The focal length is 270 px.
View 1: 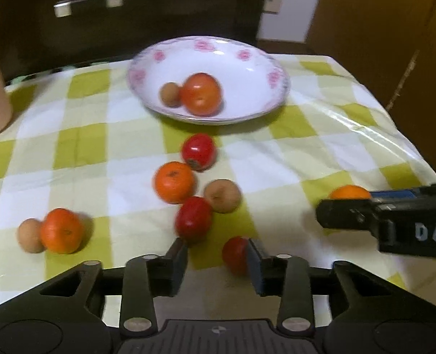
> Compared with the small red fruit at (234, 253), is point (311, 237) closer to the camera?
no
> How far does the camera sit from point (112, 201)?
21 cm
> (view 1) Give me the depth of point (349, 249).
21 cm
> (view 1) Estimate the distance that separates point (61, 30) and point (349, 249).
45 cm
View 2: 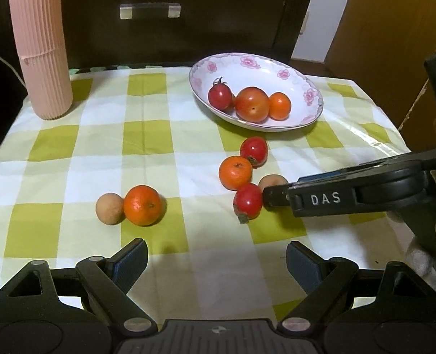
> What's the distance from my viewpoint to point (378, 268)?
23 cm
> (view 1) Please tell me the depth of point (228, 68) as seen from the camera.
34 cm
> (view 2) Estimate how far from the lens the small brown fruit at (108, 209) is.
21 cm
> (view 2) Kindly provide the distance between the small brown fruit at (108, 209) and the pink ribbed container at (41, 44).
20 cm
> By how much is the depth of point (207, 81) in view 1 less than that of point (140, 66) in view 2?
14 cm
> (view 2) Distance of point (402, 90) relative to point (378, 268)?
70 cm
